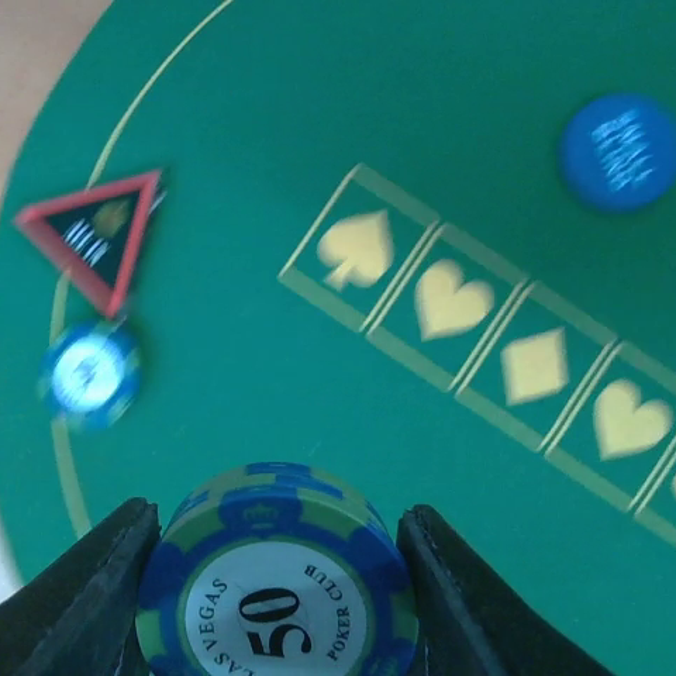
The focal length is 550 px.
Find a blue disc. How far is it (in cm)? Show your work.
Location: (623, 147)
Opposite edges: (578, 195), (664, 110)
Size in the image = √((664 − 578)² + (195 − 110)²) = 121 px
True size ≈ 5.1 cm
Depth = focal length × true size / size in the image = 550 × 5.1 / 121 = 23.2 cm
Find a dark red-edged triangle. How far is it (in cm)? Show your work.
Location: (100, 264)
Opposite edges: (61, 269), (161, 172)
Size in the image = √((161 − 61)² + (269 − 172)²) = 139 px
True size ≈ 5.9 cm
Depth = focal length × true size / size in the image = 550 × 5.9 / 139 = 23.3 cm
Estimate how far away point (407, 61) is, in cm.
23.9
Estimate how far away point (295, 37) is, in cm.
24.1
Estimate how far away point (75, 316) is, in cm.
24.0
